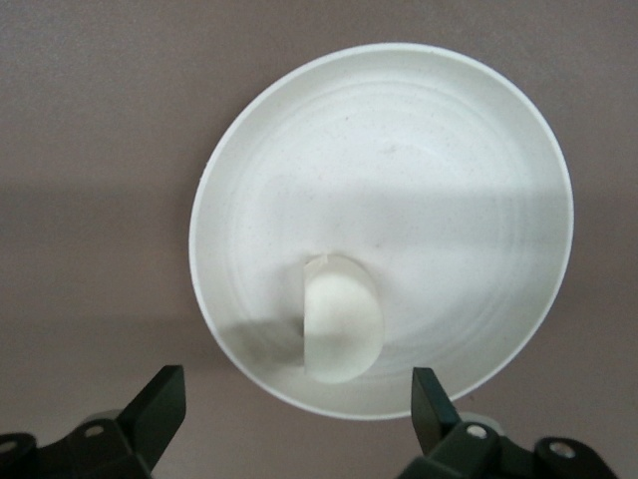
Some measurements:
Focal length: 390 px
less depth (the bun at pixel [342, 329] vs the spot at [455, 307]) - The bun at pixel [342, 329]
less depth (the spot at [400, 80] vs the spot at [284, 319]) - The spot at [400, 80]
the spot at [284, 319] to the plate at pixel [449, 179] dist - 0.122 m
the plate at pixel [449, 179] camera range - 0.208 m
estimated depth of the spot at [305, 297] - 0.191 m
